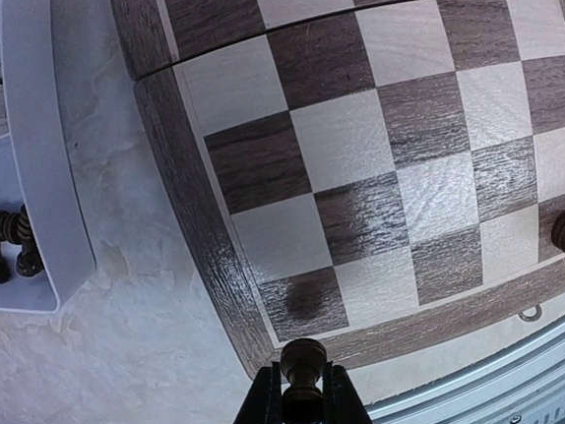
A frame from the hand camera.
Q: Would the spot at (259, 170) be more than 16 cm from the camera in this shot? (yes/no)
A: no
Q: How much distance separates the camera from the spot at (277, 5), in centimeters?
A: 10.2 cm from the camera.
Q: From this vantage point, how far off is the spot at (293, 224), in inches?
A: 4.9 in.
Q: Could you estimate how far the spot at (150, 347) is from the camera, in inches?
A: The spot at (150, 347) sits about 7.0 in away.
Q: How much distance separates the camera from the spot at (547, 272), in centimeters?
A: Depth: 12.9 cm.
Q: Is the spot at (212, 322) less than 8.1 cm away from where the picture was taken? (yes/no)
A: no
